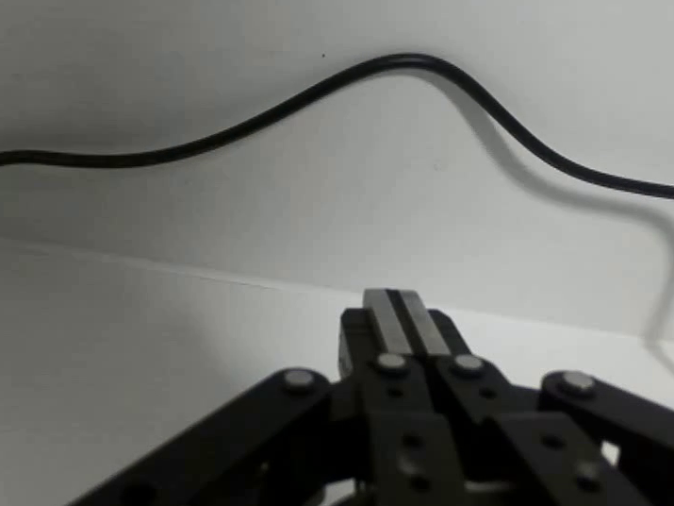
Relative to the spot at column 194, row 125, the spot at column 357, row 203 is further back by 0.05 metres.
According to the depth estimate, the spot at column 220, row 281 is 0.38 metres from the camera.
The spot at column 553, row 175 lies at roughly 0.36 metres from the camera.
